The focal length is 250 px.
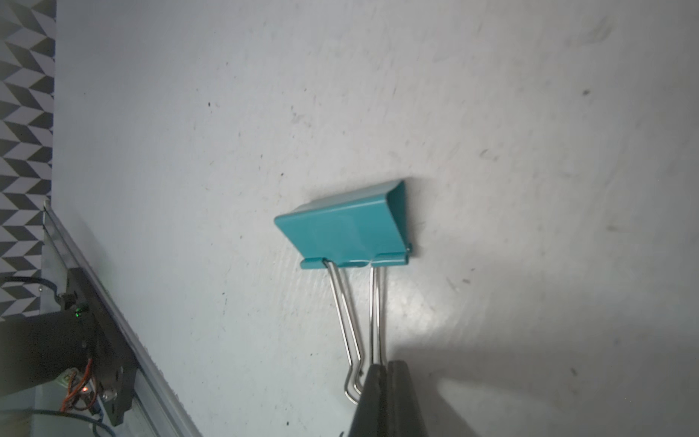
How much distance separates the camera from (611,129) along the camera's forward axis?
5.6cm

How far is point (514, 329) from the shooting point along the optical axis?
67 millimetres

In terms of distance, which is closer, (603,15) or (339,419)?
(603,15)

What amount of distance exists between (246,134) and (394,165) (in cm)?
8.8

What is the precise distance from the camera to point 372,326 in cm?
9.2

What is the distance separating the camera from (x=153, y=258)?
0.20m

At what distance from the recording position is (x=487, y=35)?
71 millimetres

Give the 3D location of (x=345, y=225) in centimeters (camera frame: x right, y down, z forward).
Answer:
(-0.1, 0.2, 8.7)

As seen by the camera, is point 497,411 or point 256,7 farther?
point 256,7

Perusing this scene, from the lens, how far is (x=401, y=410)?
0.07 meters

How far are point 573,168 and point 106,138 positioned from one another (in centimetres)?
34.8

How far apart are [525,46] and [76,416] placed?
434 millimetres

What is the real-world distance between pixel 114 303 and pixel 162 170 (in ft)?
0.49

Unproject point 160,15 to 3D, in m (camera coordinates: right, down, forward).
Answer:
(-0.131, -0.131, 0.189)

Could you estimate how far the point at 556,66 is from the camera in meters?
0.06

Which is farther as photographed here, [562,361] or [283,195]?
[283,195]

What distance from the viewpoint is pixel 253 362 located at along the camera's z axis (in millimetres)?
136
